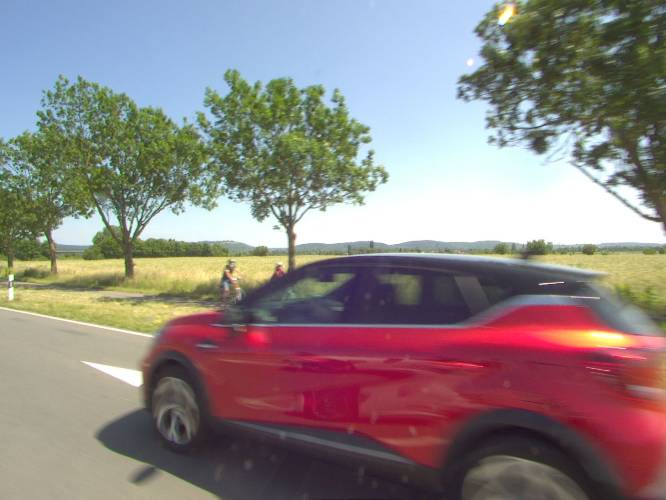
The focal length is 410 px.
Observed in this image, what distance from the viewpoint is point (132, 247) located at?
28.1 meters

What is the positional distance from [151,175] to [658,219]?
27.5 meters

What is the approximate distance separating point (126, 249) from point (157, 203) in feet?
16.3

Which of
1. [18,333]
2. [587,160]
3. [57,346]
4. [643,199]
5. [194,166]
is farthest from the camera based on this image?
[194,166]

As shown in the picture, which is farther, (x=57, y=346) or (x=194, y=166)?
(x=194, y=166)

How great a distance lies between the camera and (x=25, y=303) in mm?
14002

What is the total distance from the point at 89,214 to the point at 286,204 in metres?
32.0

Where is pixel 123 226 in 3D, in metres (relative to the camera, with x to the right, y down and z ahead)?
(-13.79, -1.47, 27.72)

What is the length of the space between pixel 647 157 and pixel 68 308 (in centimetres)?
1683

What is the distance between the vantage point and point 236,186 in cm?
2018

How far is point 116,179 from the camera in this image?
2581 centimetres

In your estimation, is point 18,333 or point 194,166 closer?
point 18,333

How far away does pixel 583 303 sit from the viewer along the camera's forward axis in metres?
1.95

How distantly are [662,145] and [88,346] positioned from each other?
13171 millimetres

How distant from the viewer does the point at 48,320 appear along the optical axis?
10.8m

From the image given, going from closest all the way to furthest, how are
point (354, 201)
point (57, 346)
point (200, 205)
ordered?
1. point (57, 346)
2. point (354, 201)
3. point (200, 205)

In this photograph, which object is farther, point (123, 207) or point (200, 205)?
point (200, 205)

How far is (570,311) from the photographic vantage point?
2.06m

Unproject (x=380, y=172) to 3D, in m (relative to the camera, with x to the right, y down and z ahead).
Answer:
(2.30, -3.60, 19.76)

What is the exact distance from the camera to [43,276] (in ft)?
119

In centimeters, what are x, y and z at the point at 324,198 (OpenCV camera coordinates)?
(-38, -234, 1949)

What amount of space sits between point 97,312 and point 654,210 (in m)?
16.4

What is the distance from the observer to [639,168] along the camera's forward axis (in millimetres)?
10366
